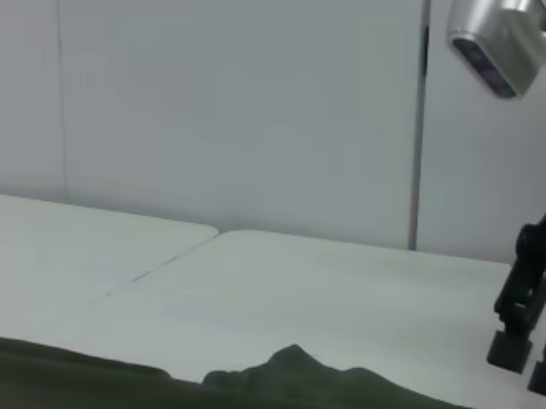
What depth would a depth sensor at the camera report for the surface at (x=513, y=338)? approx. 591mm
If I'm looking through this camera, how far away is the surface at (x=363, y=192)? approx. 935mm
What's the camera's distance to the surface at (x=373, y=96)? approx. 910mm
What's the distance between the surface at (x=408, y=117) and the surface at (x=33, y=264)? approx. 353mm
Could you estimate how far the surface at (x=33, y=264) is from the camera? approx. 855mm
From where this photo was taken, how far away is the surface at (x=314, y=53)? approx. 920mm
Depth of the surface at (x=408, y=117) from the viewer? approx. 903mm
